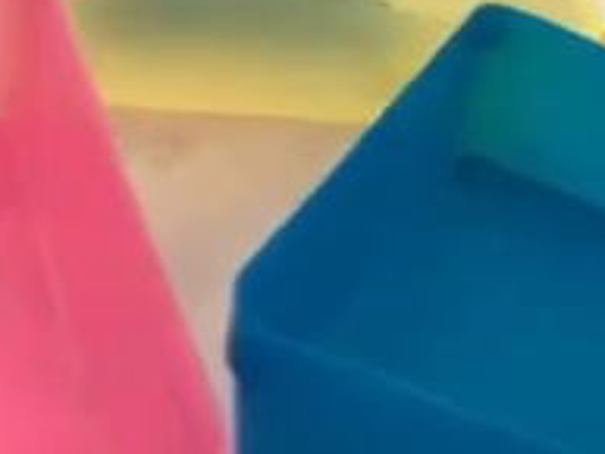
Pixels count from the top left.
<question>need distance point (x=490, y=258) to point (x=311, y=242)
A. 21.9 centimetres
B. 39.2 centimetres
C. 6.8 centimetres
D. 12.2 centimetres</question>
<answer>D</answer>
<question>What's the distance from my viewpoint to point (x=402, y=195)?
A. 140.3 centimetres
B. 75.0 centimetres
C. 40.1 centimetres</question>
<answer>C</answer>
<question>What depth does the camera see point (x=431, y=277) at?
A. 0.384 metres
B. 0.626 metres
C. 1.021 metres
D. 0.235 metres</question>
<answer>A</answer>
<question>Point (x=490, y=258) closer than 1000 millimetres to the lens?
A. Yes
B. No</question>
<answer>A</answer>
